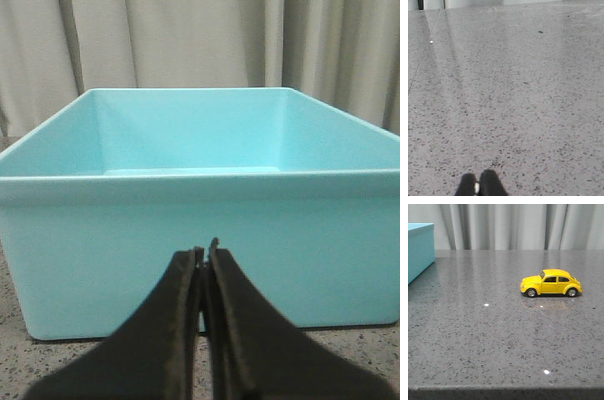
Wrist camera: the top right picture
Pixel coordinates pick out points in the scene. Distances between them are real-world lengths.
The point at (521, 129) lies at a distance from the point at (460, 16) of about 0.384 m.
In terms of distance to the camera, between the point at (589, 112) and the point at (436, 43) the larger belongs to the point at (436, 43).
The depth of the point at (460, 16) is 0.601 m.
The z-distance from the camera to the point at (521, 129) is 0.273 m.
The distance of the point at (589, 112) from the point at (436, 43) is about 0.268 m.
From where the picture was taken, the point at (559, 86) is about 0.341 m away.
